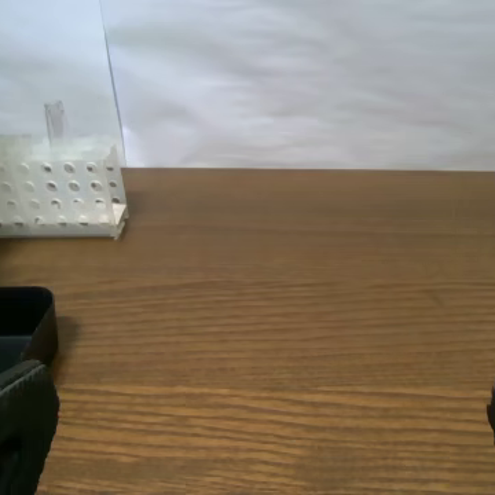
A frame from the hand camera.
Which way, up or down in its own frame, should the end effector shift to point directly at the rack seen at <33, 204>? down
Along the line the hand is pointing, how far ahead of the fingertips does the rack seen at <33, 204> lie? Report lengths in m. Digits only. 0.35
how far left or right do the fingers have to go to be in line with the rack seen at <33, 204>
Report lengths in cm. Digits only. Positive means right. -25
